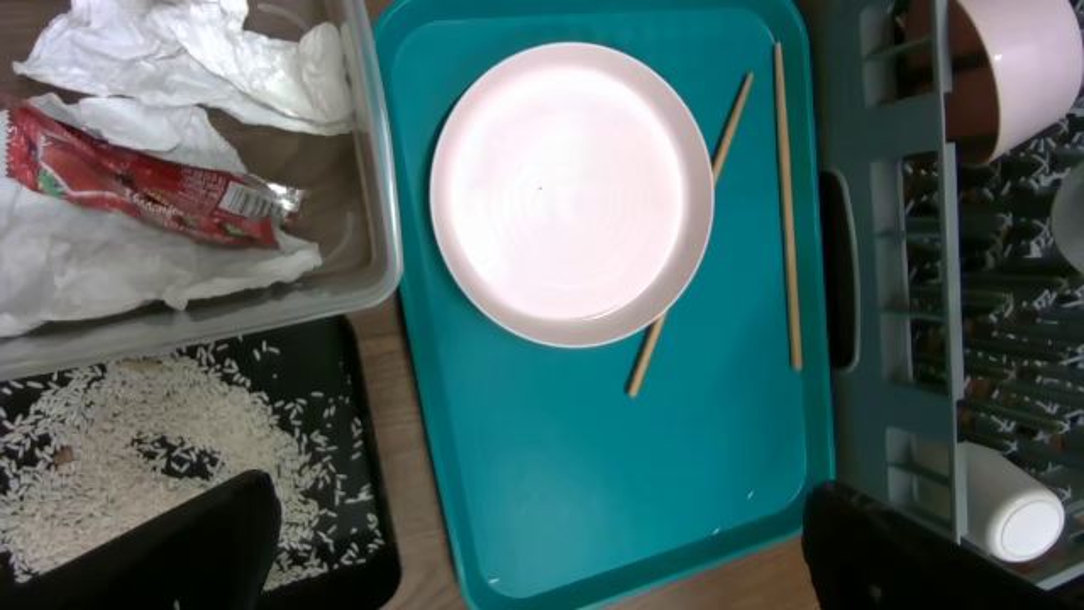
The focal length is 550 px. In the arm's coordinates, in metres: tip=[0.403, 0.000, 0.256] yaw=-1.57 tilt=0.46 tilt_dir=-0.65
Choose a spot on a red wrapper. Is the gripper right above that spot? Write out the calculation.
Red wrapper: pixel (221, 205)
Spot straight below the gripper: (422, 322)
Gap right in the image ≈ -0.103 m
Gap up in the image ≈ 0.065 m
Image right, in the arm's axes = (cos(yaw), sin(yaw)) = (cos(-1.57), sin(-1.57)) = (0.001, -1.000)
Image up, in the arm's axes = (-sin(yaw), cos(yaw)) = (1.000, 0.001)
Move = gap right × image right + gap up × image up = -0.103 × (0.001, -1.000) + 0.065 × (1.000, 0.001) = (0.065, 0.103) m
Target = tip + move = (0.403, 0.000) + (0.065, 0.103) = (0.468, 0.103) m
Length of the move = √(0.065² + 0.103²) = 0.122 m
Lined up (within 0.02 m)? 0.122 ≥ 0.02, so no
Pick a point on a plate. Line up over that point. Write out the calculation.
Plate: pixel (573, 187)
Spot straight below the gripper: (422, 322)
Gap right in the image ≈ 0.096 m
Gap up in the image ≈ 0.086 m
Image right, in the arm's axes = (cos(yaw), sin(yaw)) = (cos(-1.57), sin(-1.57)) = (0.001, -1.000)
Image up, in the arm's axes = (-sin(yaw), cos(yaw)) = (1.000, 0.001)
Move = gap right × image right + gap up × image up = 0.096 × (0.001, -1.000) + 0.086 × (1.000, 0.001) = (0.086, -0.096) m
Target = tip + move = (0.403, 0.000) + (0.086, -0.096) = (0.489, -0.096) m
Length of the move = √(0.086² + (-0.096)²) = 0.129 m
Lined up before moving (within 0.02 m)? 0.129 ≥ 0.02, so no
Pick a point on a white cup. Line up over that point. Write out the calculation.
White cup: pixel (1013, 36)
Spot straight below the gripper: (422, 322)
Gap right in the image ≈ 0.302 m
Gap up in the image ≈ 0.162 m
Image right, in the arm's axes = (cos(yaw), sin(yaw)) = (cos(-1.57), sin(-1.57)) = (0.001, -1.000)
Image up, in the arm's axes = (-sin(yaw), cos(yaw)) = (1.000, 0.001)
Move = gap right × image right + gap up × image up = 0.302 × (0.001, -1.000) + 0.162 × (1.000, 0.001) = (0.162, -0.302) m
Target = tip + move = (0.403, 0.000) + (0.162, -0.302) = (0.565, -0.302) m
Length of the move = √(0.162² + (-0.302)²) = 0.343 m
Lined up before moving (within 0.02 m)? 0.343 ≥ 0.02, so no
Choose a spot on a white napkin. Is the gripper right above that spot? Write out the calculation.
White napkin: pixel (166, 53)
Spot straight below the gripper: (422, 322)
Gap right in the image ≈ -0.128 m
Gap up in the image ≈ 0.142 m
Image right, in the arm's axes = (cos(yaw), sin(yaw)) = (cos(-1.57), sin(-1.57)) = (0.001, -1.000)
Image up, in the arm's axes = (-sin(yaw), cos(yaw)) = (1.000, 0.001)
Move = gap right × image right + gap up × image up = -0.128 × (0.001, -1.000) + 0.142 × (1.000, 0.001) = (0.142, 0.128) m
Target = tip + move = (0.403, 0.000) + (0.142, 0.128) = (0.545, 0.128) m
Length of the move = √(0.142² + 0.128²) = 0.191 m
Lined up (within 0.02 m)? 0.191 ≥ 0.02, so no
